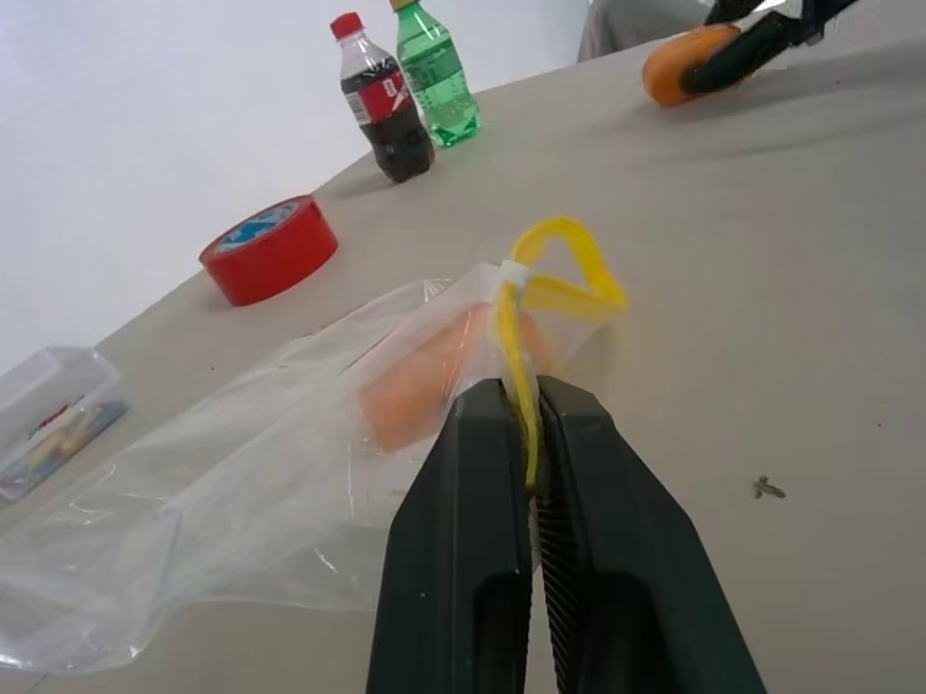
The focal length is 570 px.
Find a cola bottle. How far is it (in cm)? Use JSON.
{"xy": [381, 103], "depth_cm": 53.4}
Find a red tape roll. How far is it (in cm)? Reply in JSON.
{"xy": [268, 247], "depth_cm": 46.2}
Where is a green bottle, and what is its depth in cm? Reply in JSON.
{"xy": [433, 74], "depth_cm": 57.2}
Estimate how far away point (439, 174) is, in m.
0.559
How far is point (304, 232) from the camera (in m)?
0.474
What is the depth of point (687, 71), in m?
0.401
